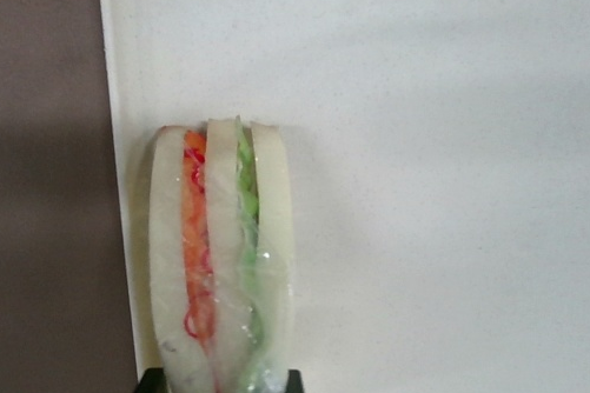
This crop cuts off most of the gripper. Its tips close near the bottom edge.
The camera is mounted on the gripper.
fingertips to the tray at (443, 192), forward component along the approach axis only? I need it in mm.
Roughly 56 mm.

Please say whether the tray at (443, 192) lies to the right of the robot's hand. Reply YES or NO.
YES.

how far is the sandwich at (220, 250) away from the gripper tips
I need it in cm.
Roughly 5.5 cm.

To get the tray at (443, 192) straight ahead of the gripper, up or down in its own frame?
Up.

